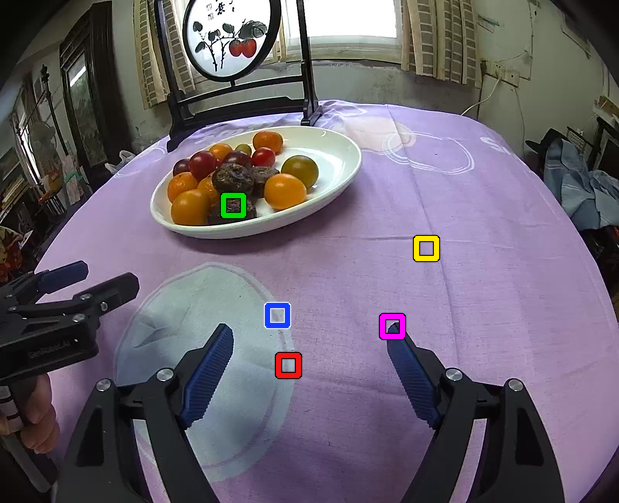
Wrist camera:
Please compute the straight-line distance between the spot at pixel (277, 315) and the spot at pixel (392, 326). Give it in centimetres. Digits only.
8
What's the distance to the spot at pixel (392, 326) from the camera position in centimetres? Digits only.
11
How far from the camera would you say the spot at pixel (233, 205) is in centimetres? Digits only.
19
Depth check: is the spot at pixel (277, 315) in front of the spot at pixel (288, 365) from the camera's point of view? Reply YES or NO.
NO
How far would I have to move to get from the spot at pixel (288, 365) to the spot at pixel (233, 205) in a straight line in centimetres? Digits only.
13
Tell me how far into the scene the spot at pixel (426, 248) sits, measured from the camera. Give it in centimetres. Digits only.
19
